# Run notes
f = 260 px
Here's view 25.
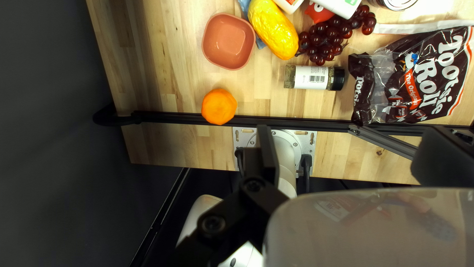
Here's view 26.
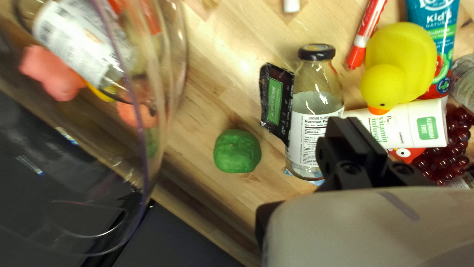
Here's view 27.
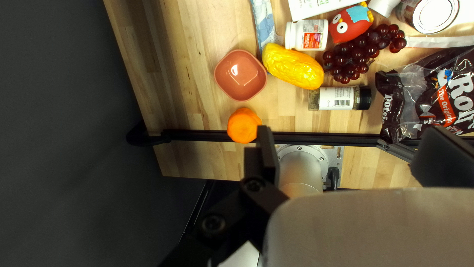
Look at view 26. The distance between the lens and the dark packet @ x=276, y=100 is 34 centimetres.
